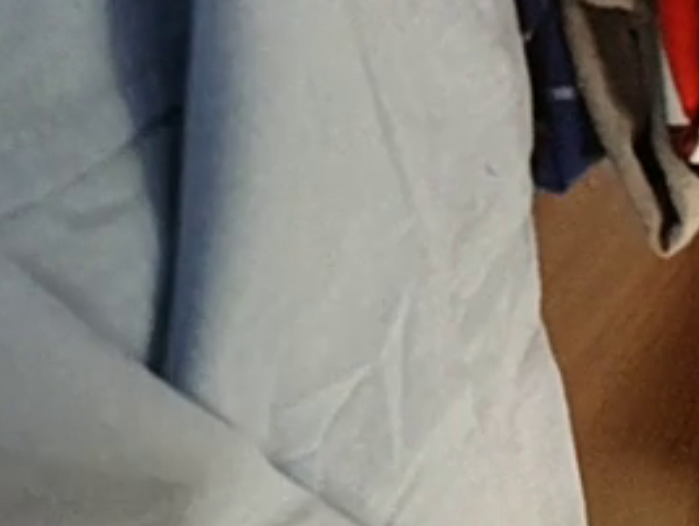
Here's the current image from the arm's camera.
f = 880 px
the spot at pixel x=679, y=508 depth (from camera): 42.6 centimetres.
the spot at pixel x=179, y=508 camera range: 10.7 centimetres.
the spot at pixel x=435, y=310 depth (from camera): 17.0 centimetres.
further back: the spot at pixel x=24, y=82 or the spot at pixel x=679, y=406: The spot at pixel x=679, y=406.
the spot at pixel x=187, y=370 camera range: 11.1 centimetres.
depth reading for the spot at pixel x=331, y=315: 13.9 centimetres.
